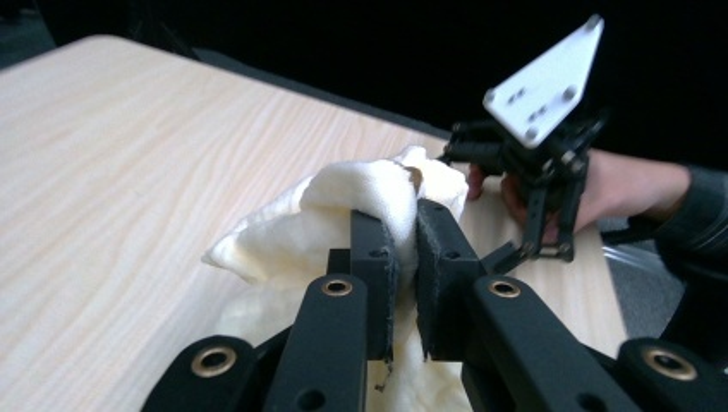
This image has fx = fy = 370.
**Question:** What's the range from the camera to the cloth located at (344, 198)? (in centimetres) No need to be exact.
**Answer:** 11 cm

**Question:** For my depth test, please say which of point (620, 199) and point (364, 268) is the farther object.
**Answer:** point (620, 199)

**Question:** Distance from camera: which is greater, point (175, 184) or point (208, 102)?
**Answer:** point (208, 102)

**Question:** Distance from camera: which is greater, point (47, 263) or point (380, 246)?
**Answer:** point (47, 263)

